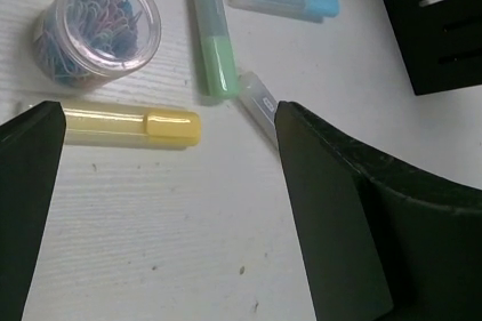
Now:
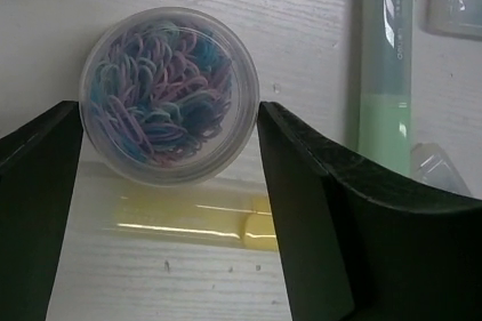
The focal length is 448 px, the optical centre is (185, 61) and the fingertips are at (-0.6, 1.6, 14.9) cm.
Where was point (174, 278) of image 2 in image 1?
[100, 175]
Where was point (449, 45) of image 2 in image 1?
[244, 14]
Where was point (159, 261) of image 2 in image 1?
[88, 163]
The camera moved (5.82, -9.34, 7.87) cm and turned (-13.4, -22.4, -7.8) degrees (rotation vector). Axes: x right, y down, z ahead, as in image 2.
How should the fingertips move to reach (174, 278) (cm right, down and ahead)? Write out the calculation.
In image 1: (100, 175)
Lens distortion: small
Without the rotation = (100, 175) rotated by (13.4, 22.4, 7.8) degrees = (270, 67)
Parallax in y = 67 − 278 = -211 px
Pixels from centre = 67 − 61 = 6 px
Depth = (focal length × move down − pixels from centre × move ahead) ÷ parallax = (448 × (-9.34) − 6 × 7.87) ÷ (-211) = (-4184.32 − 47.22) ÷ (-211) = -4231.54 ÷ (-211) = 20.1 cm
Right of the camera = (x − centre x) × depth ÷ focal length = (174 − 185) × 20.1 ÷ 448 = -0.5 cm
Down from the camera = (y − centre y) × depth ÷ focal length = (278 − 61) × 20.1 ÷ 448 = 9.7 cm
From the fingertips = (right, down, depth) − fingertips = (-0.5, 9.7, 20.1) − (-0.6, 1.6, 14.9) = (0.1, 8.1, 5.2) cm
Would closing now pinch that exact spot? no
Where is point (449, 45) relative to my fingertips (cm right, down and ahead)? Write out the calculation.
In image 1: (244, 14)
Lens distortion: small
Without the rotation = (244, 14) rotated by (13.4, 22.4, 7.8) degrees = (469, -90)
Parallax in y = -90 − 45 = -135 px
Pixels from centre = -90 − 61 = -151 px
Depth = (focal length × move down − pixels from centre × move ahead) ÷ parallax = (448 × (-9.34) − (-151) × 7.87) ÷ (-135) = (-4184.32 − (-1188.37)) ÷ (-135) = -2995.95 ÷ (-135) = 22.2 cm
Right of the camera = (x − centre x) × depth ÷ focal length = (449 − 185) × 22.2 ÷ 448 = 13.1 cm
Down from the camera = (y − centre y) × depth ÷ focal length = (45 − 61) × 22.2 ÷ 448 = -0.8 cm
From the fingertips = (right, down, depth) − fingertips = (13.1, -0.8, 22.2) − (-0.6, 1.6, 14.9) = (13.7, -2.4, 7.3) cm
Would closing now pinch that exact spot? no
